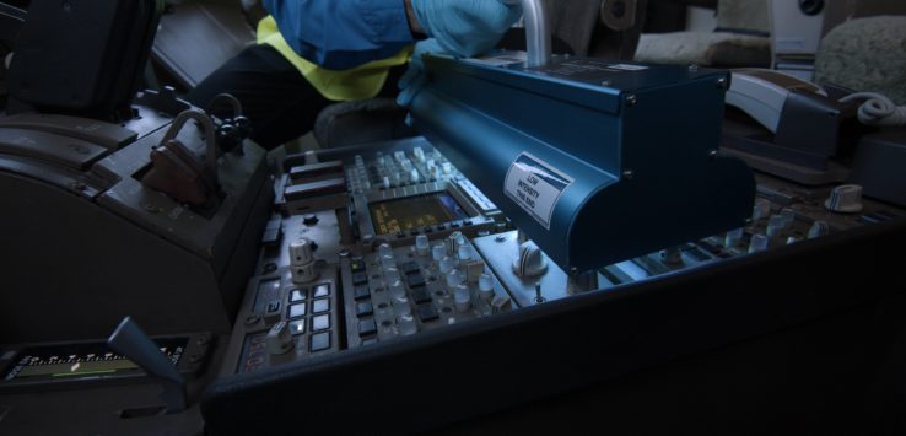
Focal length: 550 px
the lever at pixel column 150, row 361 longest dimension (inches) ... 3.0
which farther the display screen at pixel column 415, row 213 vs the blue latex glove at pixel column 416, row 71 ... blue latex glove
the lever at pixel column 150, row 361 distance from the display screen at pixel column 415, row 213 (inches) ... 13.6
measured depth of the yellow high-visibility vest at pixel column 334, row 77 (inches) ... 39.4
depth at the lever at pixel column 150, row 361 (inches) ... 15.9
